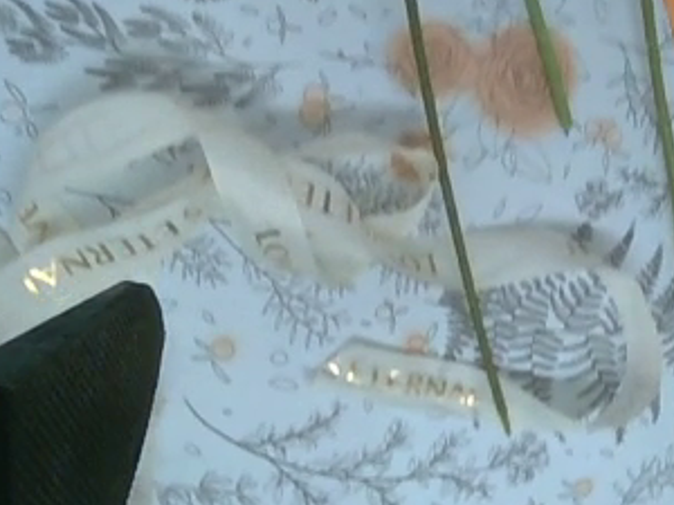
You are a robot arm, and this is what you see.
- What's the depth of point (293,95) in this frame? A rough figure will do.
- around 34 centimeters
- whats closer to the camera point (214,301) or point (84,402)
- point (84,402)
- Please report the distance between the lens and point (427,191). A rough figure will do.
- around 36 centimeters
